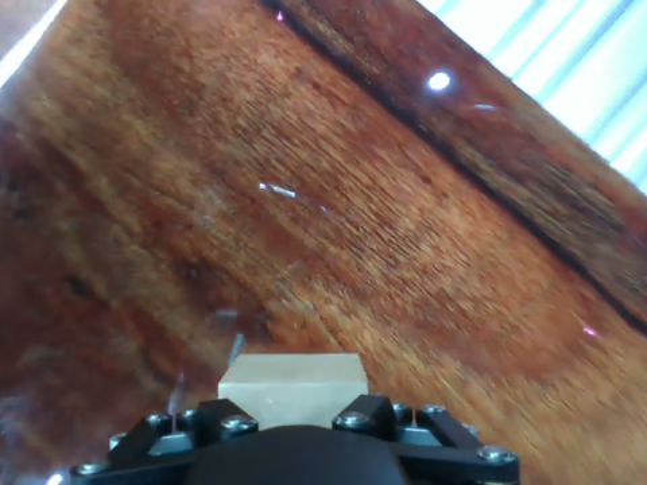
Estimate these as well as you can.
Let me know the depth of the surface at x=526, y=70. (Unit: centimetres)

37.7

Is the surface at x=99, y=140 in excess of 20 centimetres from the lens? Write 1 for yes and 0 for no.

1

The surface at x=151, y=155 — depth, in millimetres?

376

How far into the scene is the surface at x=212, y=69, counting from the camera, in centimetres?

37.5

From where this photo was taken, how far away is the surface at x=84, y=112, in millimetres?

375

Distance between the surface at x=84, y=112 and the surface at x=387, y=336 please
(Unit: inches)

9.2

